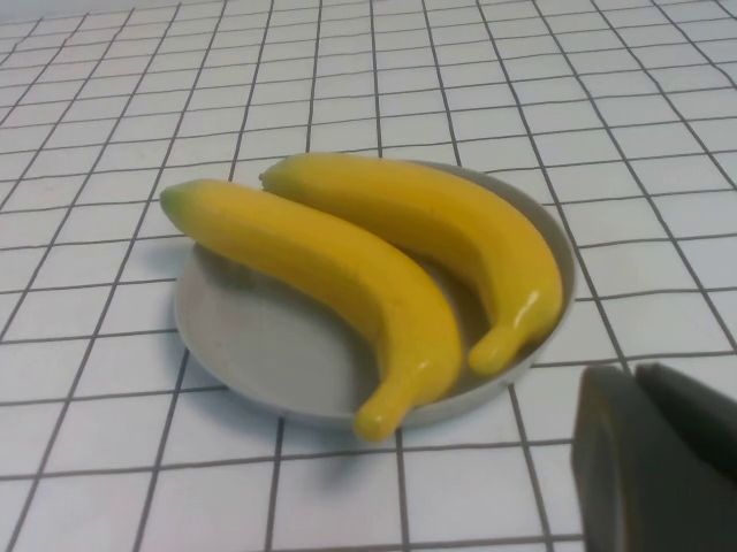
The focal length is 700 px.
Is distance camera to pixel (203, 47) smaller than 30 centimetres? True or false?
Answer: False
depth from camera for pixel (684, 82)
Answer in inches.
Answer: 18.9 inches
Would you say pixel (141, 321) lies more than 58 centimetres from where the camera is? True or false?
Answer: False
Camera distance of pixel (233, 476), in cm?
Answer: 27.5 centimetres
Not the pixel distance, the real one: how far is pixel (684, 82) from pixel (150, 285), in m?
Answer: 0.376 metres
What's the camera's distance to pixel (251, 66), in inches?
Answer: 22.4 inches
